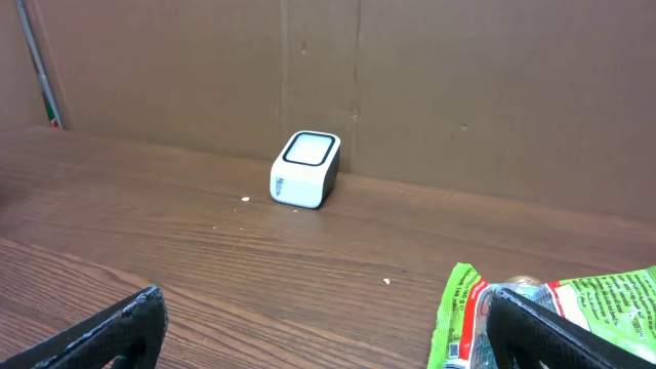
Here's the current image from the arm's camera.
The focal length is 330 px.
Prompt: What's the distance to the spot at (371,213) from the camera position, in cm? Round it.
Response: 52 centimetres.

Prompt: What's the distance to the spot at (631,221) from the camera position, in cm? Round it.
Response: 51 centimetres.

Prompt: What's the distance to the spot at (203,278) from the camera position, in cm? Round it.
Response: 37 centimetres.

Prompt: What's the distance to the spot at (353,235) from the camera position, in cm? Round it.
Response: 46 centimetres.

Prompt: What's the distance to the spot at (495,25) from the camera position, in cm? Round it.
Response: 49 centimetres.

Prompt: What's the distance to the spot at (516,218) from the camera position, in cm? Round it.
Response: 51 centimetres.

